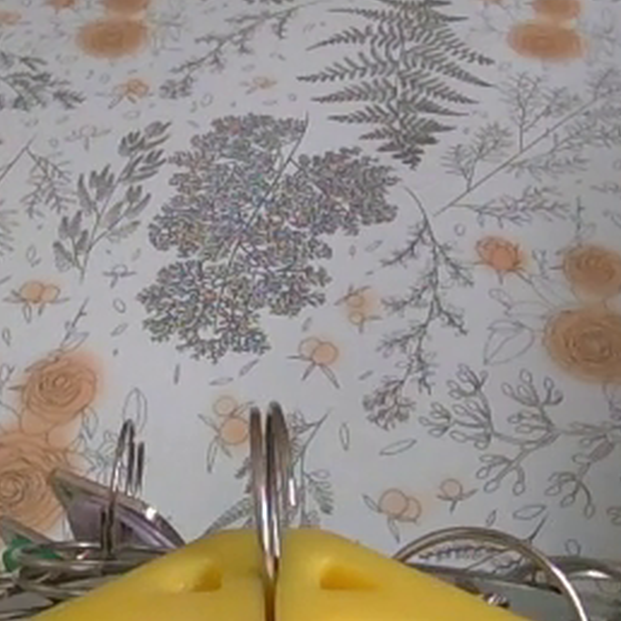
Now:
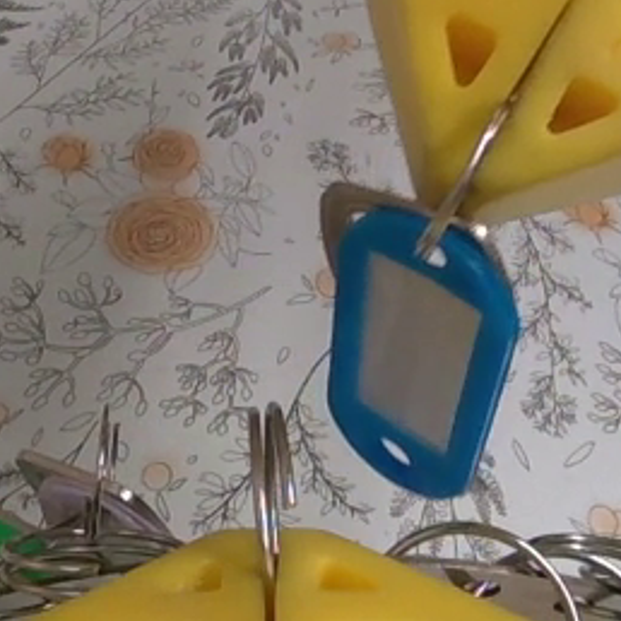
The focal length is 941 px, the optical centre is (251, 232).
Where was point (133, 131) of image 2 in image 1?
[562, 242]
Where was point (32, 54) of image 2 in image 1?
[460, 156]
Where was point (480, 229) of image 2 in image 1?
moved
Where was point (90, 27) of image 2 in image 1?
[512, 138]
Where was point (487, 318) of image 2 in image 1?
moved
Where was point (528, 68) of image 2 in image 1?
out of view
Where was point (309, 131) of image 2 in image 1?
out of view
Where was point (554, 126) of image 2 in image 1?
out of view
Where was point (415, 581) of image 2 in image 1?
on the gripper
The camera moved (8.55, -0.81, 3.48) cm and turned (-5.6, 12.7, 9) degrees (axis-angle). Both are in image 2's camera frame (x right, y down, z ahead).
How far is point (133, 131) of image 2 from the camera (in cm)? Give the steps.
Match in image 1: (562, 242)
Lens distortion: small
Corrected for the turn = (562, 242) rotated by (5.6, -12.7, -9) degrees = (336, 121)
Parallax in x = 336 - 133 = 203 px
Pixels from centre = 336 - 251 = 85 px
Depth = (focal length · move right - pixels from centre · move ahead) / parallax = (941 · 8.55 - 85 · 3.48) / 203 = (8045.55 - 295.8) / 203 = 7749.75 / 203 = 38.2 cm
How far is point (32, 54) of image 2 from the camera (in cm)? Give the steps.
Match in image 1: (460, 156)
Lens distortion: small
Corrected for the turn = (460, 156) rotated by (5.6, -12.7, -9) degrees = (229, 50)
Parallax in x = 229 - 32 = 197 px
Pixels from centre = 229 - 251 = -22 px
Depth = (focal length · move right - pixels from centre · move ahead) / parallax = (941 · 8.55 - (-22) · 3.48) / 197 = (8045.55 - (-76.56)) / 197 = 8122.11 / 197 = 41.2 cm
